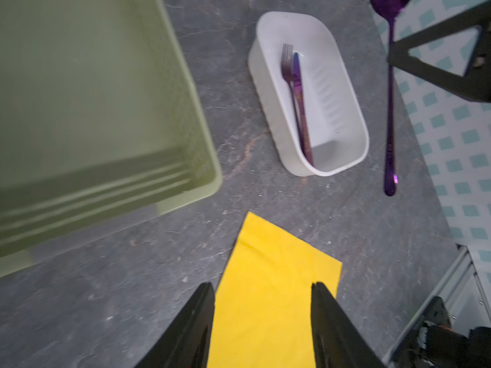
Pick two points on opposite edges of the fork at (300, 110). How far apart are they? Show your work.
Physical size ~ 20.1 cm
Edges: (283, 44), (312, 156)
Size in the image = sqrt((312 - 283)**2 + (156 - 44)**2) = 116 px
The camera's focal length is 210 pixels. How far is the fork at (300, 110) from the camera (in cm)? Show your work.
Distance = focal length * physical size / size in the image = 210 * 20.1 / 116 = 36.4 cm
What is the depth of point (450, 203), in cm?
58.5
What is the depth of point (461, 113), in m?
0.518
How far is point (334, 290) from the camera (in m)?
0.345
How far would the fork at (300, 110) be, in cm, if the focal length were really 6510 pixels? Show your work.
Distance = focal length * physical size / size in the image = 6510 * 20.1 / 116 = 1128.0 cm
